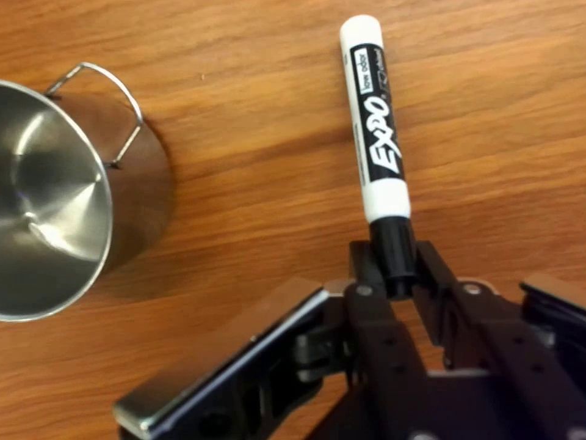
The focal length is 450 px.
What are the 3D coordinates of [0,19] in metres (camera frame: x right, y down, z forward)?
(-0.152, -0.105, 0.245)

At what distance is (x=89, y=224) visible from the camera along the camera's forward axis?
0.255 metres

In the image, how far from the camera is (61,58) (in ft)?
0.799

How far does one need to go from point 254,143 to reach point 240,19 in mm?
61

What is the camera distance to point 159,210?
230 millimetres

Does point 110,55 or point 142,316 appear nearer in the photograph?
point 110,55

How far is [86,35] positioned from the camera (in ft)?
0.783

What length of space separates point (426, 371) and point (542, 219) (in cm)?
16.2

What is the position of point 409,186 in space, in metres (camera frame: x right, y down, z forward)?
(0.059, -0.017, 0.225)

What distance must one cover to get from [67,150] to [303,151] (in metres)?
0.128

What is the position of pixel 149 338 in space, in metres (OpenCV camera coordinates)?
(-0.084, 0.070, 0.269)

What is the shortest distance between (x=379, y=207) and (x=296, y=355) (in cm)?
7.3

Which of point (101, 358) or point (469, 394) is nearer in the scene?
point (469, 394)

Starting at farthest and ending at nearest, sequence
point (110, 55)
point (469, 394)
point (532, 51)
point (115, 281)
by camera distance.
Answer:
point (115, 281) → point (110, 55) → point (532, 51) → point (469, 394)

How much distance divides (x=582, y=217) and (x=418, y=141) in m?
0.089

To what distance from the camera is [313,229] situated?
0.782 feet

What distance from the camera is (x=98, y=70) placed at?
240mm

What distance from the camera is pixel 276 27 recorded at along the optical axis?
0.221 metres

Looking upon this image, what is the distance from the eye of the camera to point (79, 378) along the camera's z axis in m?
0.283

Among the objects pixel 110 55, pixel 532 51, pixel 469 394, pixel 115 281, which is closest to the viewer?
pixel 469 394

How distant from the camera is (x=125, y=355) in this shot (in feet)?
0.900

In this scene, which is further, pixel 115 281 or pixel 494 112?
pixel 115 281

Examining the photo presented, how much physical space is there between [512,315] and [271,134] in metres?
0.151
